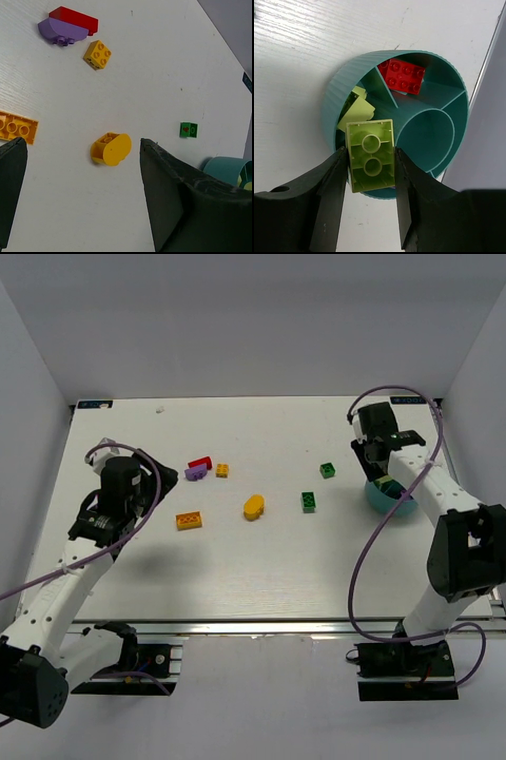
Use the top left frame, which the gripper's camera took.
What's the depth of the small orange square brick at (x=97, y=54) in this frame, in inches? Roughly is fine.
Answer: 15 in.
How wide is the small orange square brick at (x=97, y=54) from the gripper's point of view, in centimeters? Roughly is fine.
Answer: 3 cm.
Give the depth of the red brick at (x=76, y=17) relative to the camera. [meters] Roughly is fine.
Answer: 0.35 m.
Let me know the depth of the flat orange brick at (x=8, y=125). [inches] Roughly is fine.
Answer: 12 in.
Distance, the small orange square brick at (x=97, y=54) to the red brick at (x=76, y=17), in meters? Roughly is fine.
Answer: 0.06 m.
